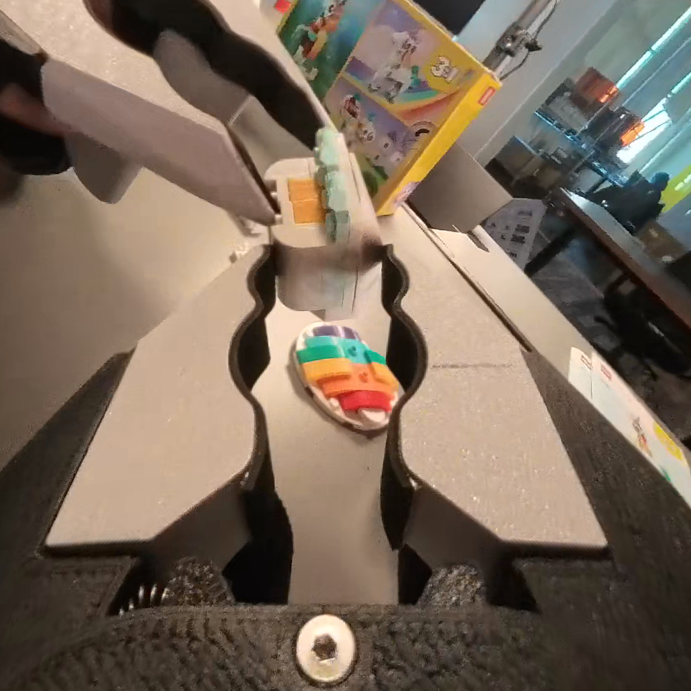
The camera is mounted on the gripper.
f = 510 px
[INFO] the spot at pixel (571, 543) vs the spot at pixel (348, 258) farther: spot at pixel (348, 258)
[INFO] the spot at pixel (474, 240) vs the spot at pixel (203, 403) farther: spot at pixel (474, 240)
[INFO] the spot at pixel (499, 563) vs the spot at pixel (140, 75) farther: spot at pixel (140, 75)
[INFO] depth reading for the spot at pixel (148, 12) (mm): 148
[INFO] real distance the spot at pixel (203, 403) to the spot at pixel (474, 240) (mm): 537
[INFO] distance between the spot at pixel (148, 12) and the spot at pixel (140, 75) (mm): 48
